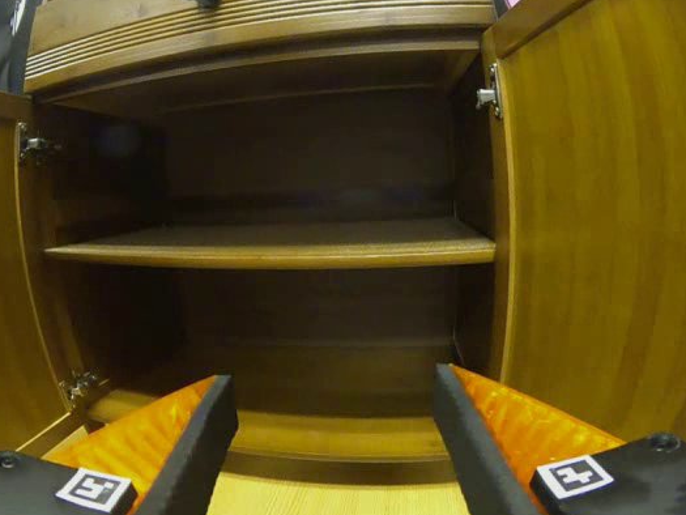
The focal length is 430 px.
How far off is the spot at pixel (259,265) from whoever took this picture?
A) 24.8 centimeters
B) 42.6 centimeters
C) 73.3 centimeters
B
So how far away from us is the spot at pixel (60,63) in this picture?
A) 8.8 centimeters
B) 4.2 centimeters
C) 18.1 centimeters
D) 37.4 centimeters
D
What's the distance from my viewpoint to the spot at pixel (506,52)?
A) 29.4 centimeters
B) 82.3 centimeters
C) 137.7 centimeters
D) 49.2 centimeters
A
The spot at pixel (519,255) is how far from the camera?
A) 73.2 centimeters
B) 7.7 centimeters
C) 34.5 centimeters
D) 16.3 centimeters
C
